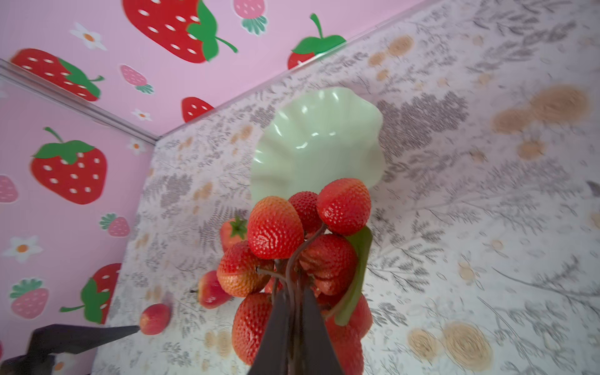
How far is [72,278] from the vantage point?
0.613 m

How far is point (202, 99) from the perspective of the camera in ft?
2.131

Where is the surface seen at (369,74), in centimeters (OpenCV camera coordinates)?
(13.1, -18.3, 38.1)

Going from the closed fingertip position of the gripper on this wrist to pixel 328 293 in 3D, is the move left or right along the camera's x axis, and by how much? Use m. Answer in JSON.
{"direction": "right", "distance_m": 0.018}

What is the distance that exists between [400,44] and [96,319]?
3.437 ft

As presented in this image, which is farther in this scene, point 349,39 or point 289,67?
point 289,67

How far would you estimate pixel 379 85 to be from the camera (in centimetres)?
36.3

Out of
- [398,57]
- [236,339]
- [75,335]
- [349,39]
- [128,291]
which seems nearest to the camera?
[236,339]

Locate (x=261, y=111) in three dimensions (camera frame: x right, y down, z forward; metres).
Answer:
(-0.087, -0.164, 0.519)

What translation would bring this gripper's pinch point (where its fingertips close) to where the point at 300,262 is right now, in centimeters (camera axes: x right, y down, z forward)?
(0.3, -0.9, 2.0)

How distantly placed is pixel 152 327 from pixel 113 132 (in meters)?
0.652

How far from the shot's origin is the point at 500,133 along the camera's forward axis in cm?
25.4

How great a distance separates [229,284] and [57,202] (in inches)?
32.36

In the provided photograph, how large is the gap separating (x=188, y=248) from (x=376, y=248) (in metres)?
0.438

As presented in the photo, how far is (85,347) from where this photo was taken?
22.1 centimetres

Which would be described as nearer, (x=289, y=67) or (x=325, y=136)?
(x=325, y=136)

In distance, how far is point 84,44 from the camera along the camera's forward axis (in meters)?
0.505

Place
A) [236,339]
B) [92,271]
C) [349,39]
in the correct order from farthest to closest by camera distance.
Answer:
[92,271], [349,39], [236,339]

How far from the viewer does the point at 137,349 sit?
500 millimetres

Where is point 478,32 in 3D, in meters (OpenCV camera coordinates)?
(0.264, -0.203, 0.304)

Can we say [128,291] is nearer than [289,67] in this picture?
No

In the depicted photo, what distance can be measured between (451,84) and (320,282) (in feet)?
1.103

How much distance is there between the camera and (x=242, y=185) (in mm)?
476

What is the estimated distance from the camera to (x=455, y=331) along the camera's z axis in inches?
8.80

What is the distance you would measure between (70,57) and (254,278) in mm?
782

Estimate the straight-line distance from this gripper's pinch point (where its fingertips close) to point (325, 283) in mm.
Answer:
23

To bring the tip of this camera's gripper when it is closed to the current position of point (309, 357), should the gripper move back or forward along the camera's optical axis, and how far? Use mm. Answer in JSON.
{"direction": "back", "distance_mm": 34}
